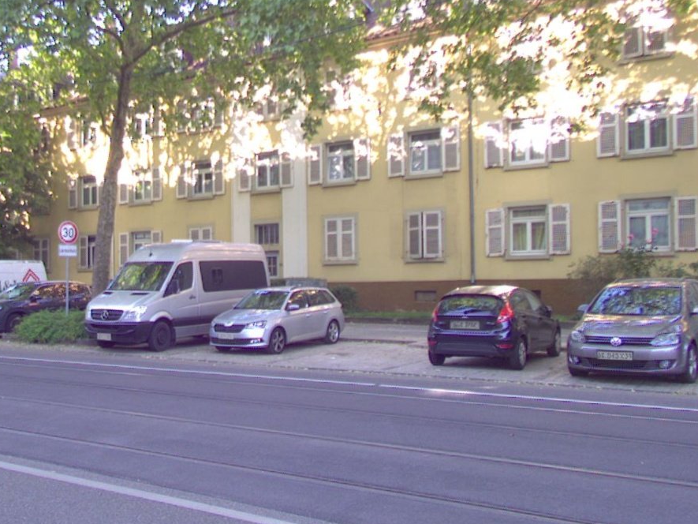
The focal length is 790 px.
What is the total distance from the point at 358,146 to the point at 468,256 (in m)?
5.76

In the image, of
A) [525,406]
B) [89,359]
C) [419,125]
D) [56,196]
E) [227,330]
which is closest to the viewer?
[525,406]

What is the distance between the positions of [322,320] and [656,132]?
13314mm

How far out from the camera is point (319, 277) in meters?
31.2

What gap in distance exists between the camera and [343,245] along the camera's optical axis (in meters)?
30.7

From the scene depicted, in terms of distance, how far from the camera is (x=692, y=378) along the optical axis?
1323 centimetres

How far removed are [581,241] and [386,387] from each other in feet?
57.0

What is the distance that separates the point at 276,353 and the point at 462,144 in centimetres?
1383

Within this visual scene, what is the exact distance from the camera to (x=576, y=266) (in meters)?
27.1

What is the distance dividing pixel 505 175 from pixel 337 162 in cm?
644

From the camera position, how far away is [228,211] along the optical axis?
33234 mm

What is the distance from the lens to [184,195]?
34.2 metres

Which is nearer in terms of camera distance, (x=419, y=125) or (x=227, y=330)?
(x=227, y=330)

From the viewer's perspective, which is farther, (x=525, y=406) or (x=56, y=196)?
(x=56, y=196)

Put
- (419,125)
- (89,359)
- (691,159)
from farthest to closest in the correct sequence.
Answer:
(419,125) → (691,159) → (89,359)

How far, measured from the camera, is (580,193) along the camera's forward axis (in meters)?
27.1

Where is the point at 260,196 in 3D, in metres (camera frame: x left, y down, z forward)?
(3.64, -2.61, 32.35)

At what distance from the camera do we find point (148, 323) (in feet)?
57.4

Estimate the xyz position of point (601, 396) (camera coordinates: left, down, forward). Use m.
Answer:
(-3.17, 1.70, 11.14)

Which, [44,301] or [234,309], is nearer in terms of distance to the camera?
[234,309]

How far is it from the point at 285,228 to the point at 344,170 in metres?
3.22

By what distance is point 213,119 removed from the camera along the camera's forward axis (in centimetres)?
3366

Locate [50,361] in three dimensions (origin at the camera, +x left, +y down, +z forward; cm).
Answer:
(601, 197, 1510)
